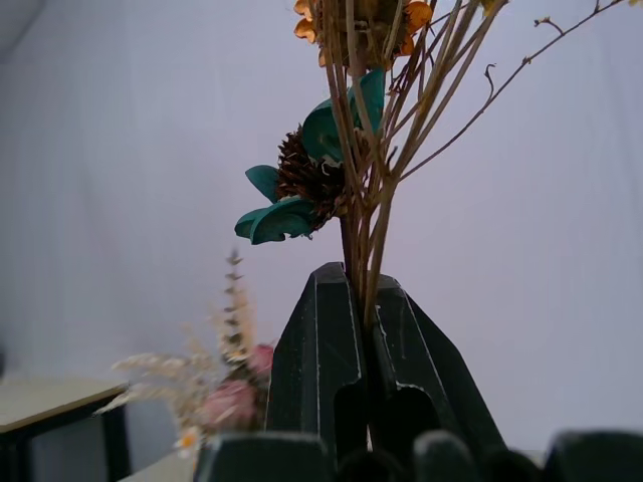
Prompt: Are the camera and the teal flower @ (301, 191) separated by more than 6 centimeters? Reply YES or NO.
Response: YES.

Prompt: Next: the point at (295, 463) or the point at (598, 216), which is closer to the camera?
Response: point at (295, 463)

Prompt: Is the camera closer to the point at (360, 161) than to the point at (278, 389)? Reply YES or NO.
Response: NO.

Prompt: How far is the point at (584, 114) from the teal flower @ (301, 191)? [centimetres] Digits only.
Response: 55.7

Prompt: Estimate the distance that separates the point at (295, 463) and the point at (278, 389). [centimetres] Digits only.
Response: 1.4

Prompt: i need the depth for the point at (584, 114)
[centimetres] Digits only.
Response: 50.4

